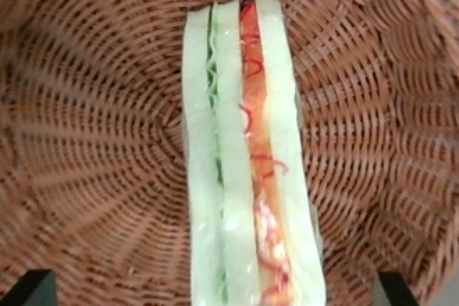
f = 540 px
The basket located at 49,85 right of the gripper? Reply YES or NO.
NO

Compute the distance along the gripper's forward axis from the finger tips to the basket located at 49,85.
Close to 13.8 centimeters.

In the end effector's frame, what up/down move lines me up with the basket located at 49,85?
It's 4.1 centimeters up.

